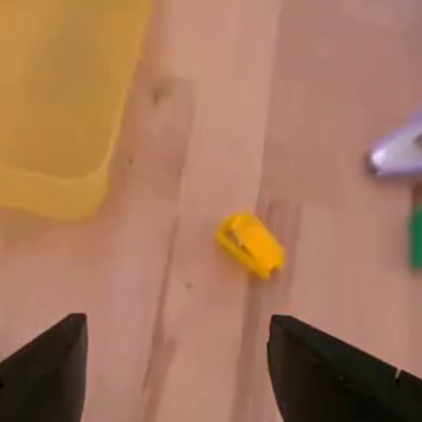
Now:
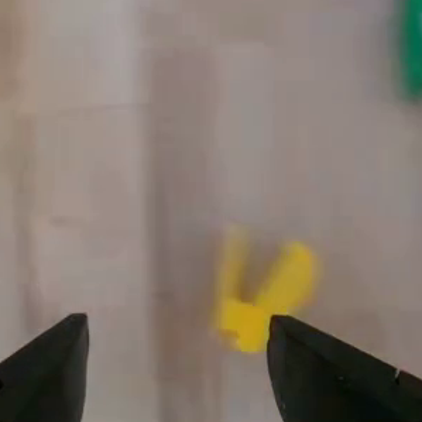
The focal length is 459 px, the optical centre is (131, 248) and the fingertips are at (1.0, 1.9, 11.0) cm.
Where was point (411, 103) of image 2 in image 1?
[410, 274]
